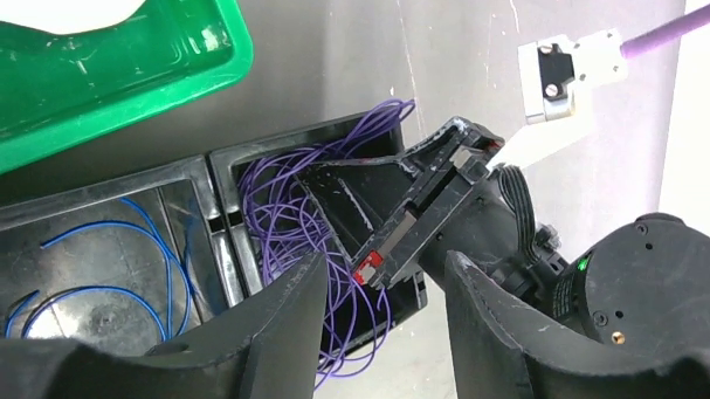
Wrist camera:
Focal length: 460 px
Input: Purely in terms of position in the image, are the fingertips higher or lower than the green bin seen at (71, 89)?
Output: lower
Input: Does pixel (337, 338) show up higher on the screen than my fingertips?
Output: no
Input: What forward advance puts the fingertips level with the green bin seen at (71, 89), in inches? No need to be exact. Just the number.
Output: 5
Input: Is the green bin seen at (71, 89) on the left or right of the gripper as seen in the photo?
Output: left
